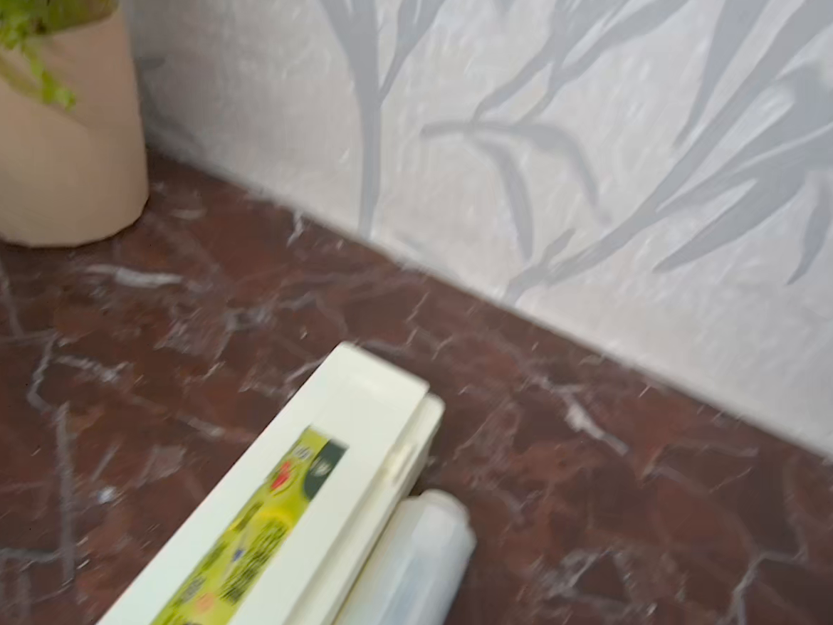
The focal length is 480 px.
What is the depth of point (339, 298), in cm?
50.0
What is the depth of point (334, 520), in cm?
26.7
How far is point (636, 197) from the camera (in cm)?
46.5
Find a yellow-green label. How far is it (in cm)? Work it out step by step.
Location: (228, 570)
Edges: (201, 560), (245, 595)
Size in the image = √((245 − 201)² + (595 − 560)²) = 56 px
Actual size ≈ 2.9 cm
Depth = focal length × actual size / size in the image = 480 × 2.9 / 56 = 24.9 cm
